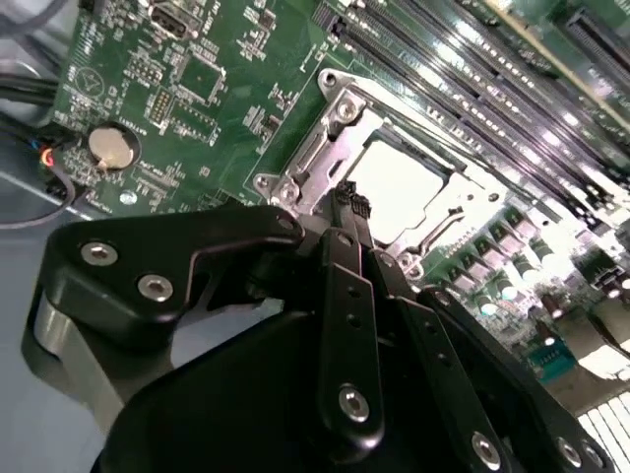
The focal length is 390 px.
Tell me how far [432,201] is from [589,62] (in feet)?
0.260

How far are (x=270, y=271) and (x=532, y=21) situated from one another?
0.135 meters

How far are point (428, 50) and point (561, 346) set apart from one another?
190mm

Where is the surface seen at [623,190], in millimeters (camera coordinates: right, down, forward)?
(134, -19, 166)

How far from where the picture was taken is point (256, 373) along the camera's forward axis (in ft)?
0.229

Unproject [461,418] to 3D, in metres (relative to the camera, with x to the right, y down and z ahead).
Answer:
(0.026, 0.033, 0.069)

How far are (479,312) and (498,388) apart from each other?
142 millimetres

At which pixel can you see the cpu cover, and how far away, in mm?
[330,122], 164 mm

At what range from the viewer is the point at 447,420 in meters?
0.067

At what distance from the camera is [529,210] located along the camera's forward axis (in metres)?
0.187

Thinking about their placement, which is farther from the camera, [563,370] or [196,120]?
[563,370]

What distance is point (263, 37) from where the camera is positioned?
15.3cm

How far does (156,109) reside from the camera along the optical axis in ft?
0.561

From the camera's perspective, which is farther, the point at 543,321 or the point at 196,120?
the point at 543,321

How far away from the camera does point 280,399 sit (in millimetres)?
67

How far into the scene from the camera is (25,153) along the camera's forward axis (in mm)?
196

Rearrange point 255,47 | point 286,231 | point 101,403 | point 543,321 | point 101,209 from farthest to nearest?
1. point 543,321
2. point 101,209
3. point 255,47
4. point 286,231
5. point 101,403

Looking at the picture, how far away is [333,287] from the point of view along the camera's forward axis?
0.091m
